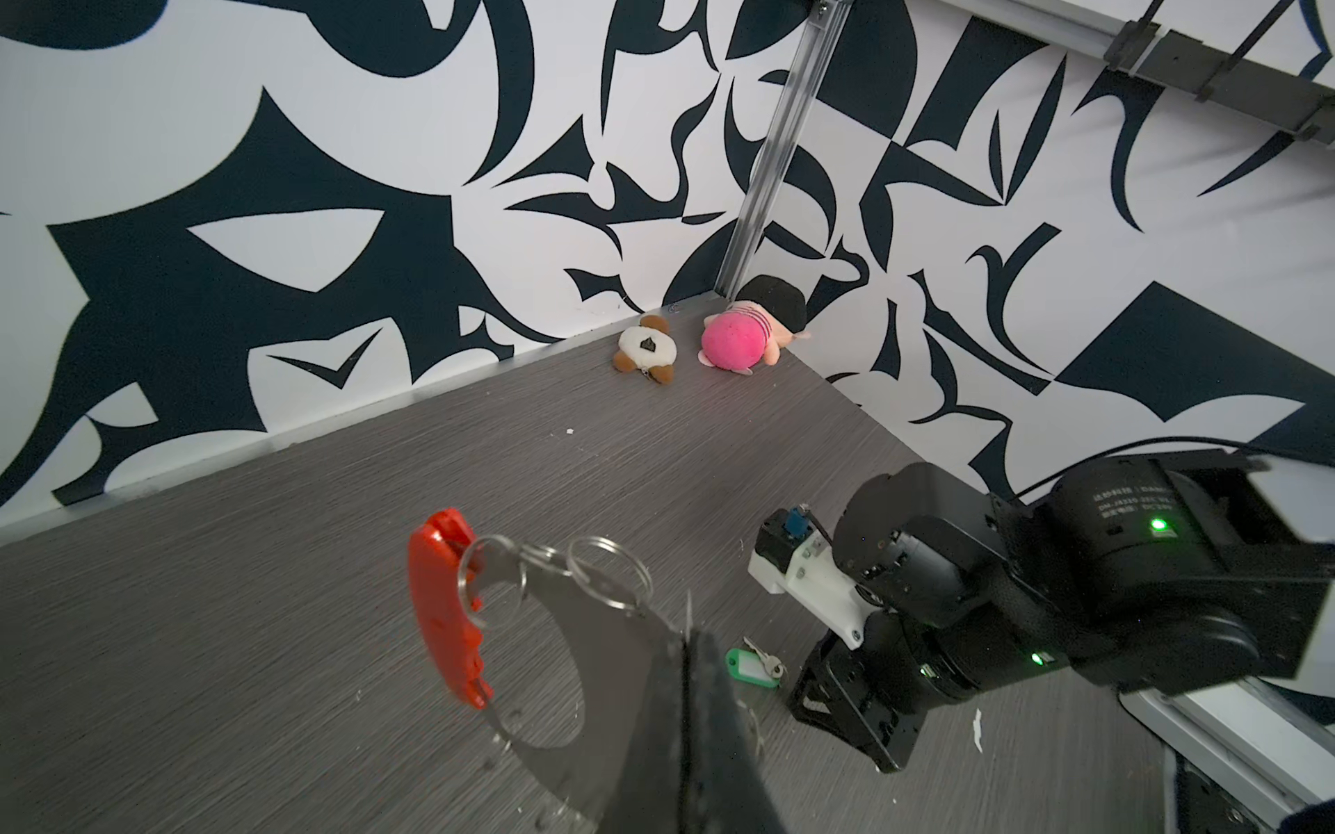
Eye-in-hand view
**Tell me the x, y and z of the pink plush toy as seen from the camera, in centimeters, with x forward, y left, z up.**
(63.0, -8.7, 8.5)

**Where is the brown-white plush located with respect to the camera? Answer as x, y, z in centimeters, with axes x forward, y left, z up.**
(59.8, 4.8, 6.0)

